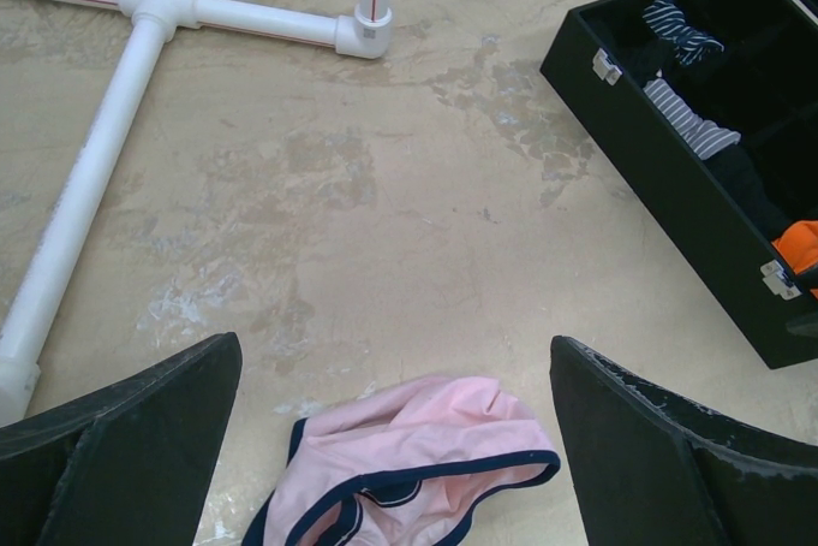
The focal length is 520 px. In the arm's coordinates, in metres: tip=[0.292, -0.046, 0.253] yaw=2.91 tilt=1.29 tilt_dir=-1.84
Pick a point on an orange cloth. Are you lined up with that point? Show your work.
Orange cloth: pixel (799, 244)
Where the gripper would land if it went straight down: (364, 433)
Error right in the picture ≈ 0.345 m
Error up in the picture ≈ 0.151 m
Picture right, in the arm's axes = (cos(yaw), sin(yaw)) = (cos(2.91), sin(2.91)) = (-0.973, 0.230)
Picture up, in the arm's axes = (-sin(yaw), cos(yaw)) = (-0.230, -0.973)
Move = error right × picture right + error up × picture up = 0.345 × (-0.973, 0.230) + 0.151 × (-0.230, -0.973) = (-0.370, -0.068) m
Target = tip + move = (0.292, -0.046) + (-0.370, -0.068) = (-0.078, -0.114) m
Distance to move = √((-0.370)² + (-0.068)²) = 0.376 m
Lined up (within 0.02 m)? 0.376 ≥ 0.02, so no
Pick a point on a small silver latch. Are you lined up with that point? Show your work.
Small silver latch: pixel (777, 282)
Where the gripper would land if it went straight down: (364, 433)
Error right in the picture ≈ 0.306 m
Error up in the picture ≈ 0.112 m
Picture right, in the arm's axes = (cos(yaw), sin(yaw)) = (cos(2.91), sin(2.91)) = (-0.973, 0.230)
Picture up, in the arm's axes = (-sin(yaw), cos(yaw)) = (-0.230, -0.973)
Move = error right × picture right + error up × picture up = 0.306 × (-0.973, 0.230) + 0.112 × (-0.230, -0.973) = (-0.323, -0.039) m
Target = tip + move = (0.292, -0.046) + (-0.323, -0.039) = (-0.031, -0.085) m
Distance to move = √((-0.323)² + (-0.039)²) = 0.325 m
Lined up (within 0.02 m)? 0.325 ≥ 0.02, so no
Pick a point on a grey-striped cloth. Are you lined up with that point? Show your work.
Grey-striped cloth: pixel (706, 137)
Where the gripper would land if it went straight down: (364, 433)
Error right in the picture ≈ 0.285 m
Error up in the picture ≈ 0.249 m
Picture right, in the arm's axes = (cos(yaw), sin(yaw)) = (cos(2.91), sin(2.91)) = (-0.973, 0.230)
Picture up, in the arm's axes = (-sin(yaw), cos(yaw)) = (-0.230, -0.973)
Move = error right × picture right + error up × picture up = 0.285 × (-0.973, 0.230) + 0.249 × (-0.230, -0.973) = (-0.335, -0.177) m
Target = tip + move = (0.292, -0.046) + (-0.335, -0.177) = (-0.043, -0.223) m
Distance to move = √((-0.335)² + (-0.177)²) = 0.379 m
Lined up (within 0.02 m)? 0.379 ≥ 0.02, so no
